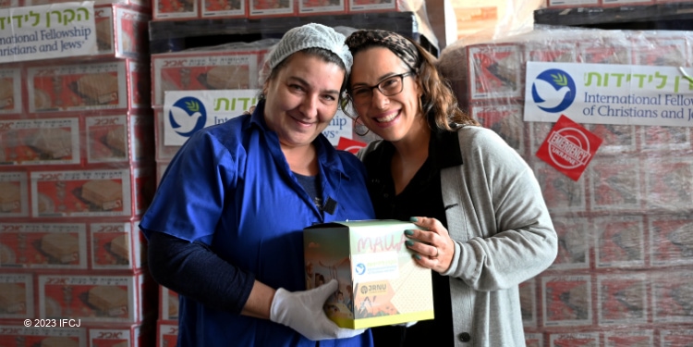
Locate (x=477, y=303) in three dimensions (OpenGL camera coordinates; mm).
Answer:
(393, -389, -1953)

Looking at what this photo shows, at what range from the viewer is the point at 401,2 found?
302cm

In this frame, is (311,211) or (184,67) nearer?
(311,211)

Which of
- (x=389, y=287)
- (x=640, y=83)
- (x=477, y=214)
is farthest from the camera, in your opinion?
(x=640, y=83)

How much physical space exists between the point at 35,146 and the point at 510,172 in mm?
2390

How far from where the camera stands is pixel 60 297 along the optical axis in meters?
3.21

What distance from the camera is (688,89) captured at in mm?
2750

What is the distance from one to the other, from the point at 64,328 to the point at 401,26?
2.19 m

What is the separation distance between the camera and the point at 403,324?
1.79 m

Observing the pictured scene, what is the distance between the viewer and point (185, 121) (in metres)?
3.09

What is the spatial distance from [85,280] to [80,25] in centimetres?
123

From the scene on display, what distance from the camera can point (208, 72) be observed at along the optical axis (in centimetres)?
309

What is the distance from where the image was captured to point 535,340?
2.87 meters

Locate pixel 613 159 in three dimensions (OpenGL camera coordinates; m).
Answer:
(1.15, 0.06, -2.80)

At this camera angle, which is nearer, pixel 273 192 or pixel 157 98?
pixel 273 192

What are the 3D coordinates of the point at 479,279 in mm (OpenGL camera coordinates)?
(382, -306, -1874)

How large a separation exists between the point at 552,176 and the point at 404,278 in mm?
1394

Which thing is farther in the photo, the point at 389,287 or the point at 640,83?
the point at 640,83

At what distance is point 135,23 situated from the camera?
3.22m

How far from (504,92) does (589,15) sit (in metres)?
0.53

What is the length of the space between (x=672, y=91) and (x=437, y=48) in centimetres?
129

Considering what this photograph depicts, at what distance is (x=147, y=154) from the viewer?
3.28m

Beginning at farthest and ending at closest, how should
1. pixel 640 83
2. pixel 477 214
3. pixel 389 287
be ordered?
pixel 640 83
pixel 477 214
pixel 389 287
